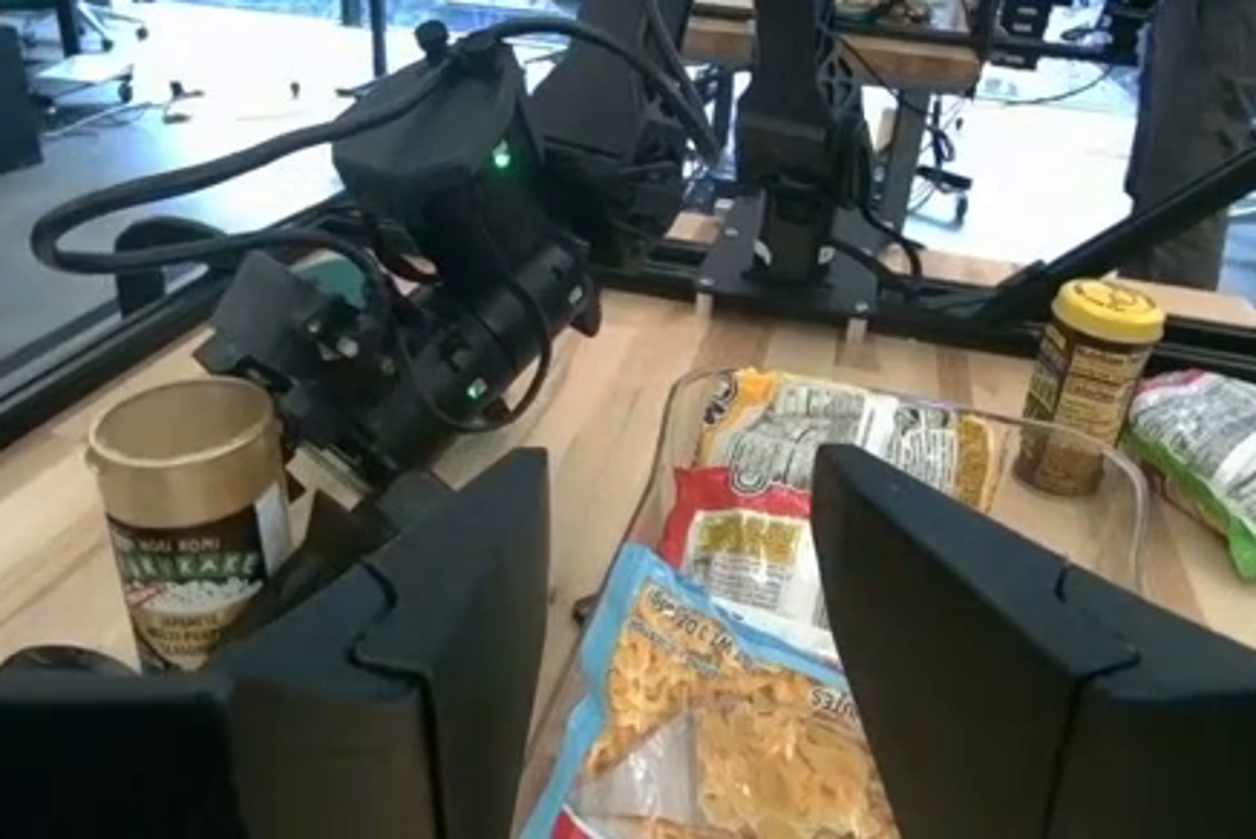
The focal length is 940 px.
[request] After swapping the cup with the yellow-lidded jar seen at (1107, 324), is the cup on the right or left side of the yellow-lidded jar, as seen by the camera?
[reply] Right
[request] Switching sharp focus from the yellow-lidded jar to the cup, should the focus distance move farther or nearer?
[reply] Nearer
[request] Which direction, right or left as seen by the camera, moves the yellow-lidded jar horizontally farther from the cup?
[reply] Right
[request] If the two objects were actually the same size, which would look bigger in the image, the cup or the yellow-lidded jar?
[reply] The cup
